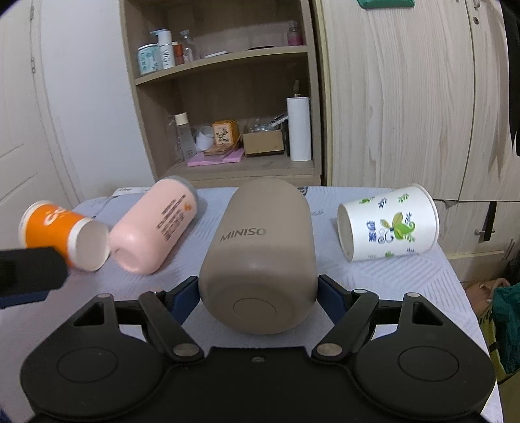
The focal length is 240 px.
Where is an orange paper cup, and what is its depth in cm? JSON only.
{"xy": [80, 238], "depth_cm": 20.4}
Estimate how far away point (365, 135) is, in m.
0.47
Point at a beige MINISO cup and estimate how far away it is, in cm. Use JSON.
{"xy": [259, 276], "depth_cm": 10.3}
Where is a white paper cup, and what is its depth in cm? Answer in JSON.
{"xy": [398, 222], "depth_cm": 17.4}
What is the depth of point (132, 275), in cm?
22.3
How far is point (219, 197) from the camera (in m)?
0.34
